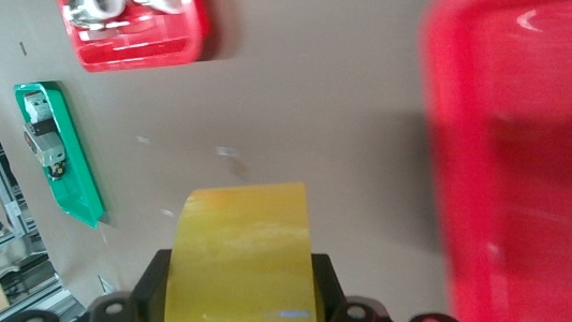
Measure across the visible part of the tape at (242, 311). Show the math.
Actual size ≈ 5.1 cm
Edges: (167, 281), (312, 281)
Size in pixels = 312 − 167 = 145 px
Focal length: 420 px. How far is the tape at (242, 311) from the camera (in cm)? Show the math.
Distance = focal length × actual size ÷ size in pixels = 420 × 5.1 ÷ 145 = 14.8 cm
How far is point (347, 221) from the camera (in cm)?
39.4
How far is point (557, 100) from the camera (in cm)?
23.7
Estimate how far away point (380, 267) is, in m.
0.385
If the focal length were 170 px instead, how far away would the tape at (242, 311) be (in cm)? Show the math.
Distance = focal length × actual size ÷ size in pixels = 170 × 5.1 ÷ 145 = 6.0 cm
